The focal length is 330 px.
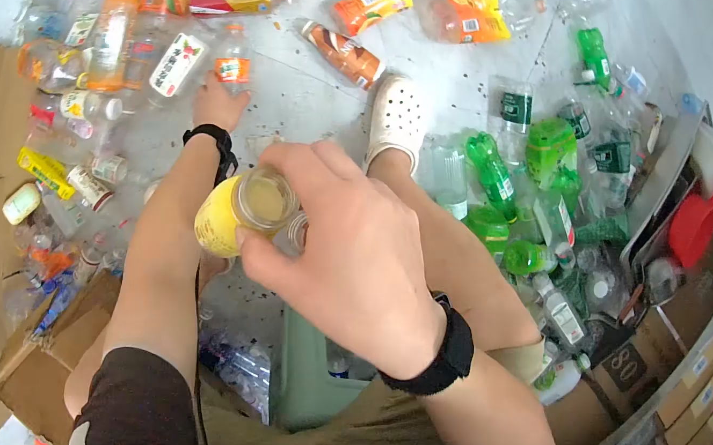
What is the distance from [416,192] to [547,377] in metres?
0.65

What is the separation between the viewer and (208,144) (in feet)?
1.22

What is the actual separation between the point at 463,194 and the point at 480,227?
0.233 feet

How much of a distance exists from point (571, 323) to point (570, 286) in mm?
85

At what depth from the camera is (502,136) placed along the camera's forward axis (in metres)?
0.60

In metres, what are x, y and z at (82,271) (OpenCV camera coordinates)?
(-0.646, 0.126, 0.583)

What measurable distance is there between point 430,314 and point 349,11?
1.512 ft

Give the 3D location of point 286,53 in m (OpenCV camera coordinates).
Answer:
(-0.112, -0.294, 0.510)

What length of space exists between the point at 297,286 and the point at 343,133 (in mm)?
465

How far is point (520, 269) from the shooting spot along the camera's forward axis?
1.992 ft

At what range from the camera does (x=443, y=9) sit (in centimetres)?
43.8

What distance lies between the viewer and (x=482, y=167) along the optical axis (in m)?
0.61

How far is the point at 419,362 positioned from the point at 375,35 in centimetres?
52.1

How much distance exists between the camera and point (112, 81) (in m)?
0.39

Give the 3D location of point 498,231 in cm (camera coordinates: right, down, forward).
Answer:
(28.3, 1.9, 61.1)

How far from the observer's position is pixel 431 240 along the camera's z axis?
390 millimetres

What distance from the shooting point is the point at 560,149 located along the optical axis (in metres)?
0.56

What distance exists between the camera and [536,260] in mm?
603
